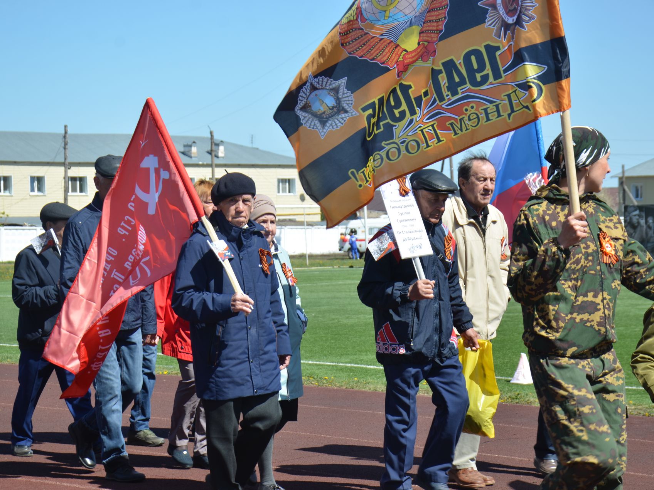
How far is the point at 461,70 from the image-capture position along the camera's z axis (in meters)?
5.00

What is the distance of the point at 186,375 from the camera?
6886mm

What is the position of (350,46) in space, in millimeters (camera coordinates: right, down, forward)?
(151, -1270, 5333)

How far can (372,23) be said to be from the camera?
530 centimetres

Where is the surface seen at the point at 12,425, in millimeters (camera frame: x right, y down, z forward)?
(-2682, 1542, 7100)

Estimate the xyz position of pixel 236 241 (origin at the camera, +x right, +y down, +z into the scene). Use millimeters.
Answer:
(-582, -21, 5378)

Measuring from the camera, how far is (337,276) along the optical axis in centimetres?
3560

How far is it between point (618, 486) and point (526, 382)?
6.20 m

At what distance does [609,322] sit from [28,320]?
16.3 ft

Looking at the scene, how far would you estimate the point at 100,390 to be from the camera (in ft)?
20.3

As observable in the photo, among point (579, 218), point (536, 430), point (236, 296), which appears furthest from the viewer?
point (536, 430)

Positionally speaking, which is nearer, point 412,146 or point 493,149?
point 412,146

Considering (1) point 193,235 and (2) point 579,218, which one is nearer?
(2) point 579,218

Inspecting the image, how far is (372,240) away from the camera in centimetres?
564

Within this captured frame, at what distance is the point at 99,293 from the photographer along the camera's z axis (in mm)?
5781

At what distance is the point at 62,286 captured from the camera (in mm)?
6246

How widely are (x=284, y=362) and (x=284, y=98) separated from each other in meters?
1.78

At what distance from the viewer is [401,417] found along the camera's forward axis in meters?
5.43

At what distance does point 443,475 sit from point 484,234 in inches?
76.5

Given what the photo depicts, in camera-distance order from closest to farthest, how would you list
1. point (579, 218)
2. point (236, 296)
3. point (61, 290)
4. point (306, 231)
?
point (579, 218)
point (236, 296)
point (61, 290)
point (306, 231)

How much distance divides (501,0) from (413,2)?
596 millimetres

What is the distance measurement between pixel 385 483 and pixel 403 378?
0.68m
